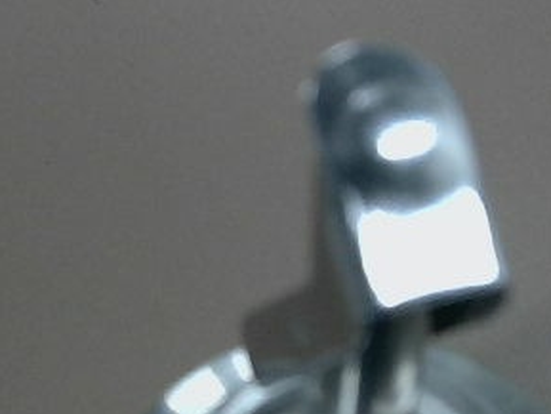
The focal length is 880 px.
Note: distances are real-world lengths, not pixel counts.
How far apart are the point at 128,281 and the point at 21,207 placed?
0.050 m

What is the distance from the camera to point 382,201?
0.108 meters

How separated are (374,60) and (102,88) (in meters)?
0.229

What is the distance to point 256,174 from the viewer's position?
0.316 m

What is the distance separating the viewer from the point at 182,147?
322 millimetres

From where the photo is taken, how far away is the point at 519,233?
304mm

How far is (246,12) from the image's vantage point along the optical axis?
1.162 feet

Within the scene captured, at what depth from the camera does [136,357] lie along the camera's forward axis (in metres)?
0.281

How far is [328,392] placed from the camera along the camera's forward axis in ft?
0.435

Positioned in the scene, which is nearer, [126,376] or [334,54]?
[126,376]

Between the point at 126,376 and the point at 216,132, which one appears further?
the point at 216,132

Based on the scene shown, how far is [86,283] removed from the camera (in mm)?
294

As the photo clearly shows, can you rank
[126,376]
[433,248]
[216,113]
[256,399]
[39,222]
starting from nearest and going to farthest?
[433,248]
[256,399]
[126,376]
[39,222]
[216,113]

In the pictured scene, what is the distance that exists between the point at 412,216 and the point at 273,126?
0.221 metres

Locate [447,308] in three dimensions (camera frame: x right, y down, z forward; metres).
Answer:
(0.021, 0.013, 0.111)

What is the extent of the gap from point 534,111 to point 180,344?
156 millimetres

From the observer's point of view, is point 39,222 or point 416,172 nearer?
point 416,172

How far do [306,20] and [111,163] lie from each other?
0.098 m

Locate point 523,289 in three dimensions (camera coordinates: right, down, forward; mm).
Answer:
(82, 27, 293)

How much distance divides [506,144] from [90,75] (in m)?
0.157

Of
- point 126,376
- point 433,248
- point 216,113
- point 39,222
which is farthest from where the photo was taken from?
point 216,113

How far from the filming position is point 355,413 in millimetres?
132

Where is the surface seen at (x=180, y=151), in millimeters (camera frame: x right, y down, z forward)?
(-35, -20, 321)
